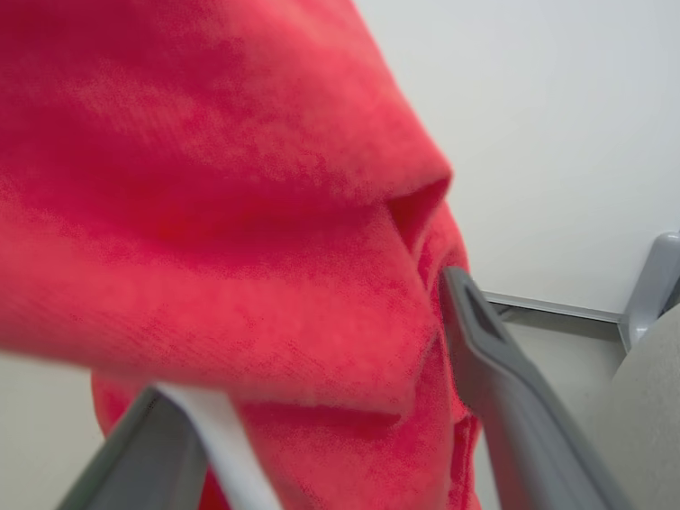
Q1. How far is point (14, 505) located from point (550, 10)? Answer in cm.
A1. 89.7 centimeters

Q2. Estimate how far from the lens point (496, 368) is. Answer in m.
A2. 0.072 meters

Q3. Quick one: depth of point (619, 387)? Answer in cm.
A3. 43.3 centimeters

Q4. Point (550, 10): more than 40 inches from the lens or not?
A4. no

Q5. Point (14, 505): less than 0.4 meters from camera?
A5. no

